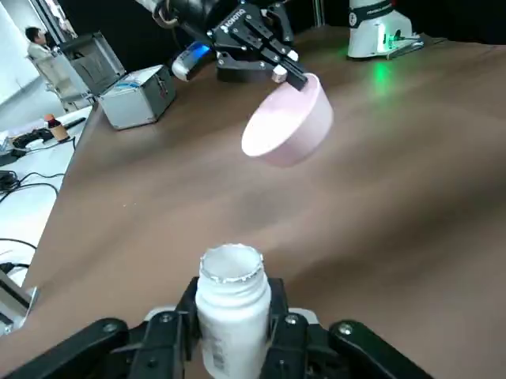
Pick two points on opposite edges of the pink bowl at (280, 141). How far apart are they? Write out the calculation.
Real size ≈ 11.1 cm
Edges: (257, 157), (323, 90)
Size in the image = √((323 − 257)² + (157 − 90)²) = 94 px
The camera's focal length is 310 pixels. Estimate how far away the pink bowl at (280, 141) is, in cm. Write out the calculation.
Depth = focal length × real size ÷ size in the image = 310 × 11.1 ÷ 94 = 36.6 cm
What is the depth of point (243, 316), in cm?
12.0
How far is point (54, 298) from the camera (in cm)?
46.4
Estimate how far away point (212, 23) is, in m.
0.407
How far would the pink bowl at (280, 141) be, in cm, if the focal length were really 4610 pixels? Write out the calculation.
Depth = focal length × real size ÷ size in the image = 4610 × 11.1 ÷ 94 = 544.4 cm
